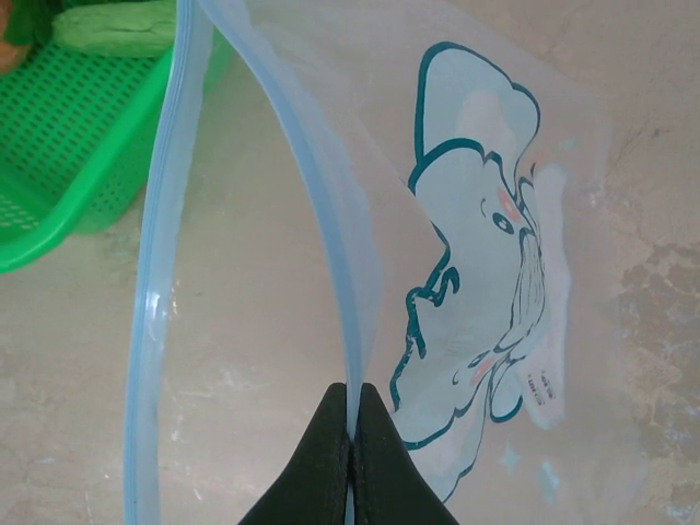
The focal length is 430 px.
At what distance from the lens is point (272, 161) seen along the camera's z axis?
1.052 feet

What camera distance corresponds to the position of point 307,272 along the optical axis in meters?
0.312

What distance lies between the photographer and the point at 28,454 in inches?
12.30

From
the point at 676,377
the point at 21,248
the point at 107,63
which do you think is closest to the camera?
the point at 21,248

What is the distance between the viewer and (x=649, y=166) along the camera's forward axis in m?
0.305

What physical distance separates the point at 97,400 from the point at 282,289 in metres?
0.159

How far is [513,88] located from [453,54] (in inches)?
2.02

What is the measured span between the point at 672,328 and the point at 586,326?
58 mm

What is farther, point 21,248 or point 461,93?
point 461,93

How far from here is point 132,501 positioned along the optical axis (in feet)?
1.002

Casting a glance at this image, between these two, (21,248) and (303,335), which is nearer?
(21,248)

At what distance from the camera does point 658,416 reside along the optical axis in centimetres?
29.0

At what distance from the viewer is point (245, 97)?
12.83 inches

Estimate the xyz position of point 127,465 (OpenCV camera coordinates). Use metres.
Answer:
(-0.159, 0.148, 0.308)

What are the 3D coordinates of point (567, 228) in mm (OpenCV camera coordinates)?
(156, -23, 304)

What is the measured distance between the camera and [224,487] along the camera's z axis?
0.303m

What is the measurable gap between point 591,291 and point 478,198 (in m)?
0.102

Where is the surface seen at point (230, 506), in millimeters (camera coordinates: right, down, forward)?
(-83, 174, 302)

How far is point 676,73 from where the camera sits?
309 mm

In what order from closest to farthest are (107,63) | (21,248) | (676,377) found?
(21,248) < (676,377) < (107,63)

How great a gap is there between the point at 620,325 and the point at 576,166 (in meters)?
0.115

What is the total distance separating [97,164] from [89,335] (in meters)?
0.153
